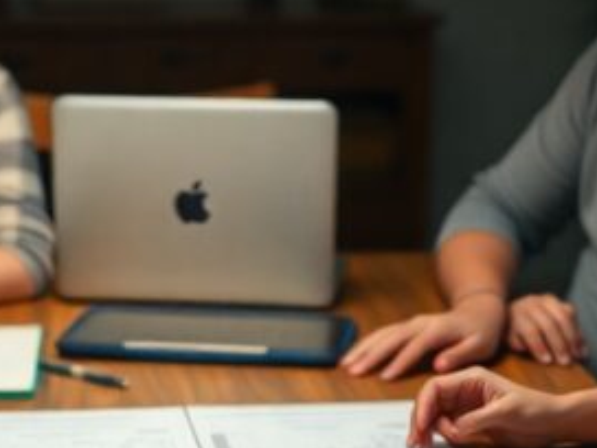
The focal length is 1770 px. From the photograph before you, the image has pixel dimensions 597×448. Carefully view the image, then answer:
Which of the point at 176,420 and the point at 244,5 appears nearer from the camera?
the point at 176,420

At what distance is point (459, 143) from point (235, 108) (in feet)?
8.74

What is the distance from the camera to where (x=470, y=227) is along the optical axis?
214cm

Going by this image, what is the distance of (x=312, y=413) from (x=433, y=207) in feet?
9.51

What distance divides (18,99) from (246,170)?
0.41 m

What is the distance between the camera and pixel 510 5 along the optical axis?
4485mm

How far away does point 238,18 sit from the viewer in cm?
392

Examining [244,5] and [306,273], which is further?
[244,5]

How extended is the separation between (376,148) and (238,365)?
92.1 inches

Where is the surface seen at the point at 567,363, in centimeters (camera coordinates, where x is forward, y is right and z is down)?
(181, 27, 14)

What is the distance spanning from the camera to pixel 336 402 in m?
1.66

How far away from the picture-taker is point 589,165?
83.0 inches

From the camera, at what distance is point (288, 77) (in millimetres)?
3987

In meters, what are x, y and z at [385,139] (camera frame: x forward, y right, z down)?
(4.09, 0.20, -0.19)

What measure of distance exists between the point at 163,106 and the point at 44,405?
0.44 meters

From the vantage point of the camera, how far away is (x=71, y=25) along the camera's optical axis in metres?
3.87

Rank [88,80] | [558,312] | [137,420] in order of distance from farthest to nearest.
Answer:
[88,80], [558,312], [137,420]

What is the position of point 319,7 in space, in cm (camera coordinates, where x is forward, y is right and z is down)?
(415, 5, -51)

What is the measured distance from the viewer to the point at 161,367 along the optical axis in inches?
69.8

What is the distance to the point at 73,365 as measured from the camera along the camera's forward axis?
177cm

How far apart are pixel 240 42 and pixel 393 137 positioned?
43cm

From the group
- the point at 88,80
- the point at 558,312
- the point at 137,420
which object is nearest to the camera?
the point at 137,420

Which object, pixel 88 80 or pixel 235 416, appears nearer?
pixel 235 416
